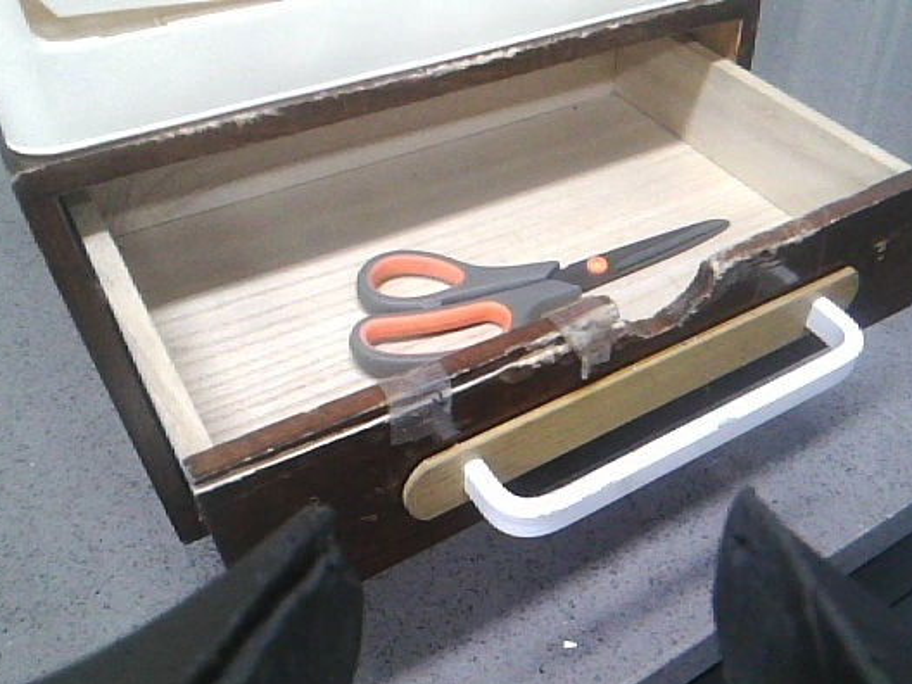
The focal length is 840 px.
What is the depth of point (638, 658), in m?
0.383
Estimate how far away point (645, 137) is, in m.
0.479
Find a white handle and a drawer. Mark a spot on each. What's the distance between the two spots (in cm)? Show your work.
White handle: pixel (546, 513), depth ≈ 25.7 cm
Drawer: pixel (220, 258), depth ≈ 39.8 cm
Offset across the image ≈ 18.0 cm
Depth offset = 39.8 − 25.7 = 14.1 cm
Distance = √(offset across the image² + depth offset²) = √(18.0² + 14.1²) = 22.9 cm
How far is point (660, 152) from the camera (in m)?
0.468
